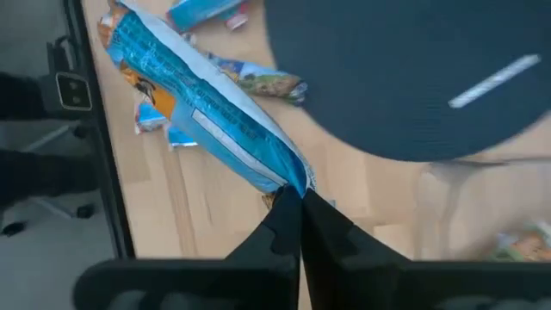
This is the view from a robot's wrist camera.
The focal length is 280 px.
So how far away from us is the point at <539, 49> in this picture?
Answer:
315 mm
Check whether the point at <523, 255> lies at a greater depth than the point at <42, 281>.
Answer:
No
How far from the camera would you say the point at <367, 229> is?
Answer:
354 mm
